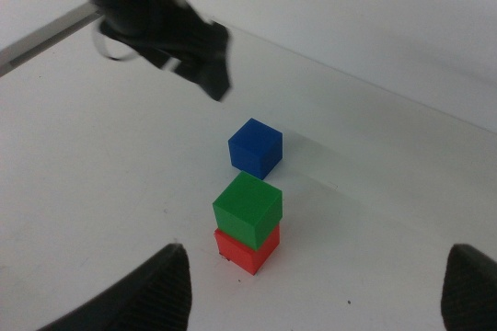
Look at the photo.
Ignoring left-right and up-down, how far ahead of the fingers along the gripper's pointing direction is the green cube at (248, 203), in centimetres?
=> 26.7
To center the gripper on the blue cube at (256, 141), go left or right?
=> left
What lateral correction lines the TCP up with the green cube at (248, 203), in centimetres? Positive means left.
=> 5.0
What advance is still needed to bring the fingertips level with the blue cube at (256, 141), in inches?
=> 16.1
